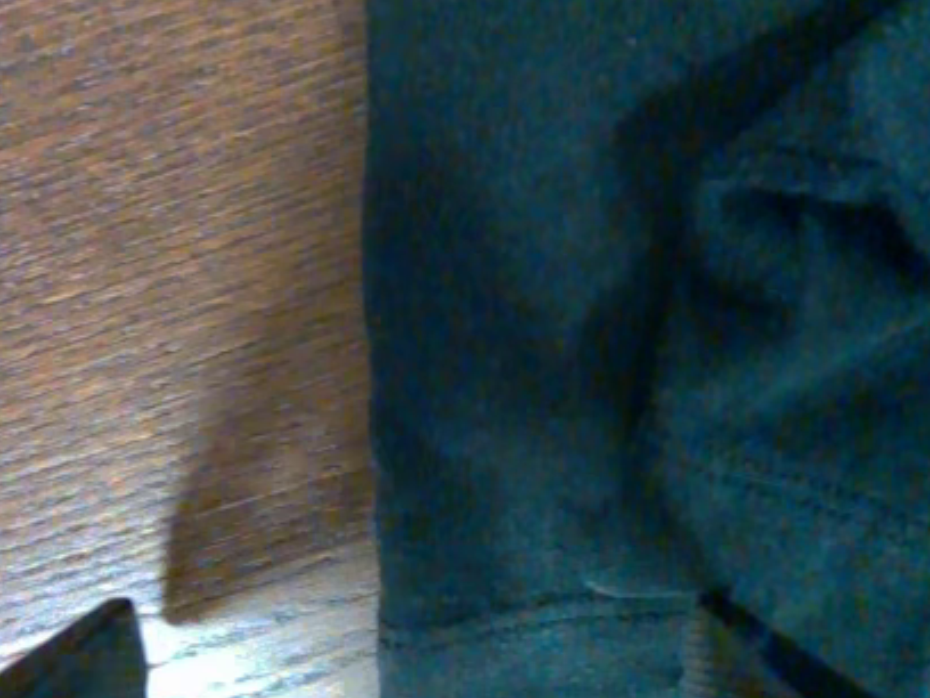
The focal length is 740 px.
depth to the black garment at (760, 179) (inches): 3.2
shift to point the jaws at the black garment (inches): right by 1.5, up by 2.2
